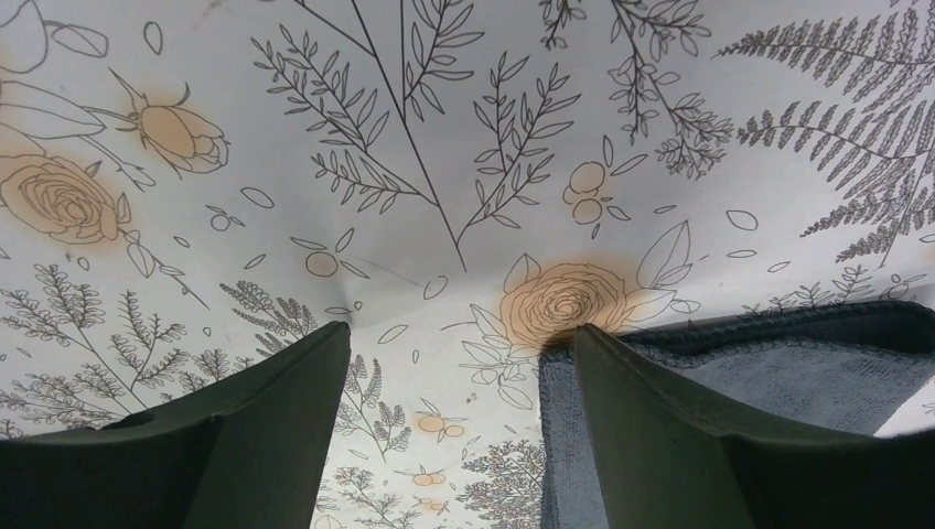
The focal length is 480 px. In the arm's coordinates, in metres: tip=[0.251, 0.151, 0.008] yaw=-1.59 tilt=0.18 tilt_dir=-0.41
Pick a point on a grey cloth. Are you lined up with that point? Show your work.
Grey cloth: pixel (833, 385)
Spot straight below the gripper: (460, 318)
Gap right in the picture: about 0.138 m
Gap up in the picture: about -0.035 m
Picture right, in the arm's axes = (cos(yaw), sin(yaw)) = (cos(-1.59), sin(-1.59)) = (-0.019, -1.000)
Picture up, in the arm's axes = (-sin(yaw), cos(yaw)) = (1.000, -0.019)
Move = gap right * picture right + gap up * picture up = 0.138 * (-0.019, -1.000) + (-0.035) * (1.000, -0.019) = (-0.038, -0.137) m
Goal = tip + move = (0.251, 0.151) + (-0.038, -0.137) = (0.213, 0.014) m
Length of the move = sqrt((-0.038)^2 + (-0.137)^2) = 0.142 m
Lined up (within 0.02 m)? 0.142 >= 0.02, so no
